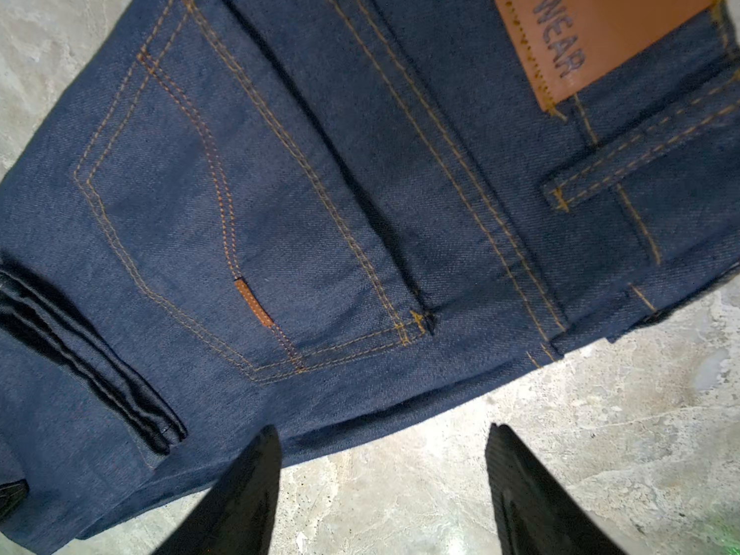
Input: how far to the back pocket located at (242, 237) from gripper tips in each direction
[cm] Leave out the unit. Count right and down and forward as positive.
Output: (-6.8, -2.0, 9.2)
